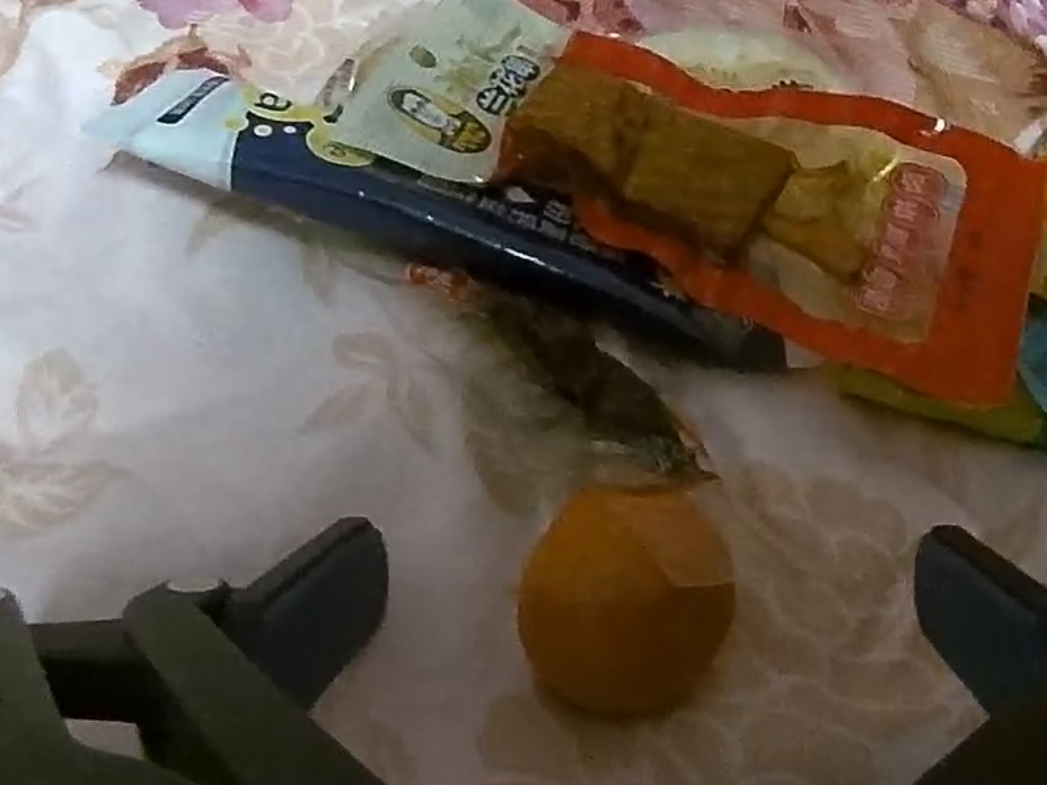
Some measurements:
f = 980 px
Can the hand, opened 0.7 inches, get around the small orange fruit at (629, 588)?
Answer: nope
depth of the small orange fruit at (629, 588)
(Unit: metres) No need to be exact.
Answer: 0.14 metres
